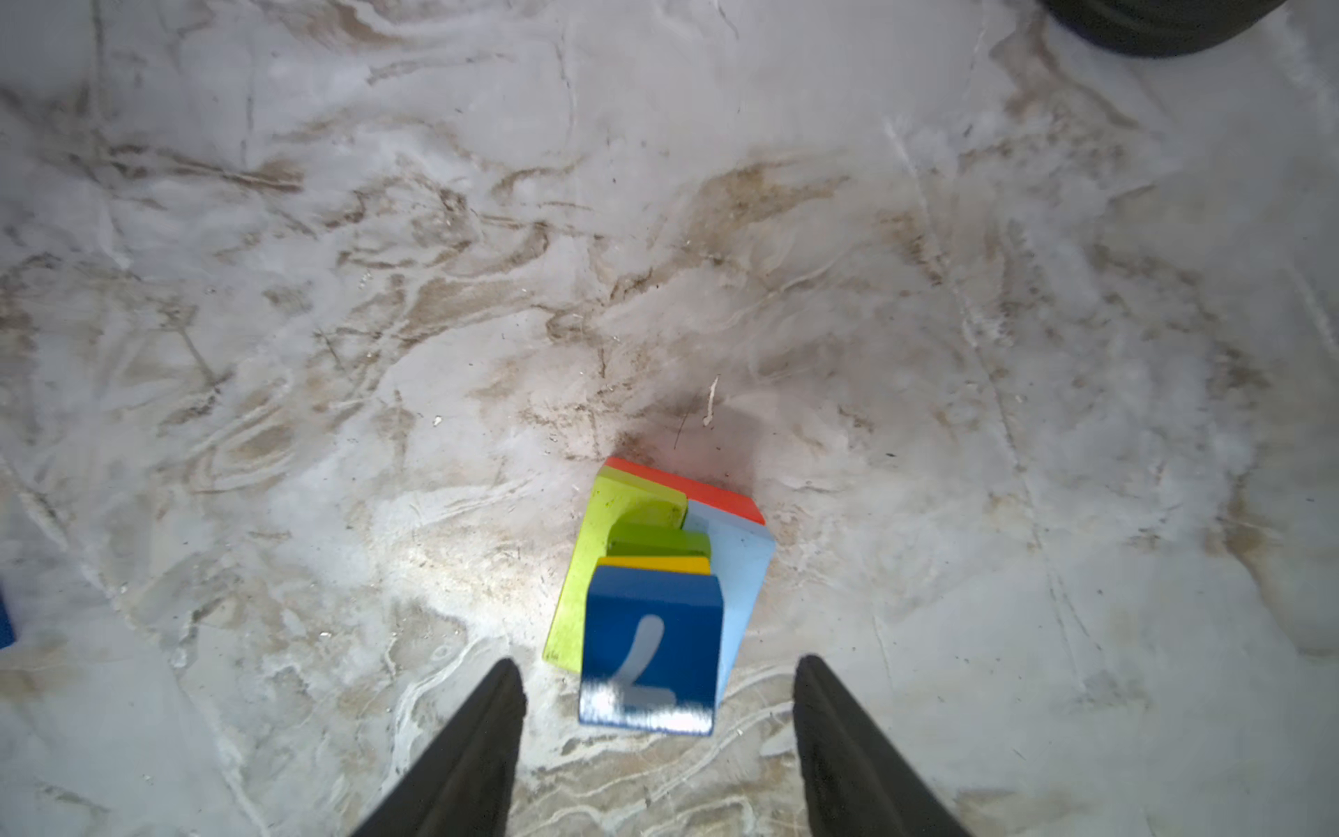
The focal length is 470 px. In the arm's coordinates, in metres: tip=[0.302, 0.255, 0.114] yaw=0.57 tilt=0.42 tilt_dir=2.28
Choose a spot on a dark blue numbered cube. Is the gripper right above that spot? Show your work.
Dark blue numbered cube: pixel (653, 639)
Where the gripper would land: (655, 669)
Gap right in the picture ≈ 0.000 m
Gap up in the picture ≈ 0.006 m
Picture right, in the arm's axes = (cos(yaw), sin(yaw)) = (cos(0.57), sin(0.57)) = (0.842, 0.540)
Picture up, in the arm's axes = (-sin(yaw), cos(yaw)) = (-0.540, 0.842)
Move = gap right × picture right + gap up × picture up = 0.000 × (0.842, 0.540) + 0.006 × (-0.540, 0.842) = (-0.003, 0.005) m
Goal = tip + move = (0.302, 0.255) + (-0.003, 0.005) = (0.299, 0.260) m
Distance to move = √((-0.003)² + 0.005²) = 0.006 m
Lined up (within 0.02 m)? 0.006 < 0.02, so yes
